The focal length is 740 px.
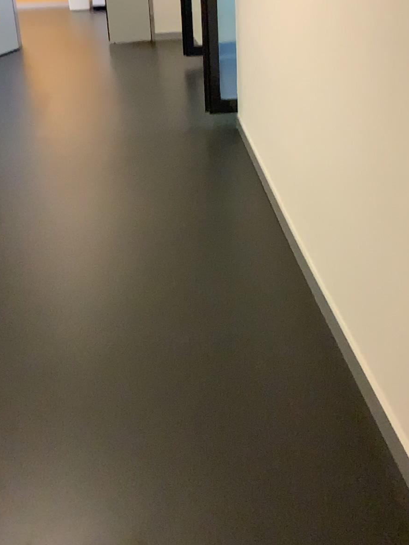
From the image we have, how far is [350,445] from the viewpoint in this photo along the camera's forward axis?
1.89 meters

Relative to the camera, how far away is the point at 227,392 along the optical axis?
2.11m

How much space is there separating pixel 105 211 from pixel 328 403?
1.61 metres

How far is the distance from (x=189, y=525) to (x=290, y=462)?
0.30 m

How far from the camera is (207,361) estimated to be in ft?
7.40

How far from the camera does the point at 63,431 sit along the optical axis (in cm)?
200

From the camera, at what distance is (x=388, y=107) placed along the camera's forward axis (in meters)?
1.66

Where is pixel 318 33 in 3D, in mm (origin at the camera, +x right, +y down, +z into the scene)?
(354, -740, 2233)

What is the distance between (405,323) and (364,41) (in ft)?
2.31

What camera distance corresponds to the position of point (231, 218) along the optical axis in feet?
10.4

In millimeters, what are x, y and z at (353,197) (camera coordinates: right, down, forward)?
(411, -206, 2025)

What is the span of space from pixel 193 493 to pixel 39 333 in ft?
2.91

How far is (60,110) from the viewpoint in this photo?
4.91 m

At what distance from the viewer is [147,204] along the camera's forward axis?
11.0 ft

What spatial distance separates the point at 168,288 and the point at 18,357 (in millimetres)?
599

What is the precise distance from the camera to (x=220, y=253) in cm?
290

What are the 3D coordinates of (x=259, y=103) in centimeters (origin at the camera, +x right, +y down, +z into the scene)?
(26, -79, 341)
